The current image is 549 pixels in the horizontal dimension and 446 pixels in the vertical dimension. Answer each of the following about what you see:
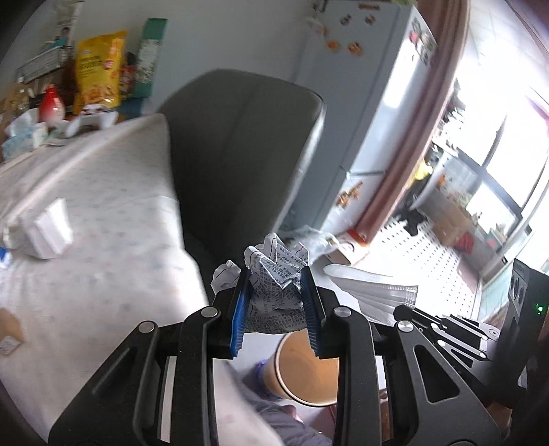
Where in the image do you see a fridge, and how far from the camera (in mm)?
(374, 103), 674 mm

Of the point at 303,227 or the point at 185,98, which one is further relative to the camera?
the point at 303,227

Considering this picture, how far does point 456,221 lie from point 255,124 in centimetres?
250.8

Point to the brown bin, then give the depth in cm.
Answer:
[305,371], 56.9 cm

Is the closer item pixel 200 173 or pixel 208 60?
pixel 200 173

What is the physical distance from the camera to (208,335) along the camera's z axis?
0.216 feet

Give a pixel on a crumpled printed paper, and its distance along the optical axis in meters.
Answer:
(275,274), 0.114 meters

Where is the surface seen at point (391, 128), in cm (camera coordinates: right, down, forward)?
(55.6, -43.5, 82.7)

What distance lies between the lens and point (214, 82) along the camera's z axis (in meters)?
0.44

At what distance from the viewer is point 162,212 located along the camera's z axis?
0.754 ft

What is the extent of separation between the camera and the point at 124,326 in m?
0.12

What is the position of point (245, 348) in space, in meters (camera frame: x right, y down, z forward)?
(-0.123, 0.535, 0.757)

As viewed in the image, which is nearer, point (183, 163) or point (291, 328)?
point (291, 328)

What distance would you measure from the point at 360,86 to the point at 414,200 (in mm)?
1561

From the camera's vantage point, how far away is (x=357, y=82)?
0.69 m

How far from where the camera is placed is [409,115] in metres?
0.84

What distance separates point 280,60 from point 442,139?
1519 mm

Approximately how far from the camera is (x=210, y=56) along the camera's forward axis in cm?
70.3

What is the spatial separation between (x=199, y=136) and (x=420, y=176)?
1417mm

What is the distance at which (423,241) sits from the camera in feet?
5.76
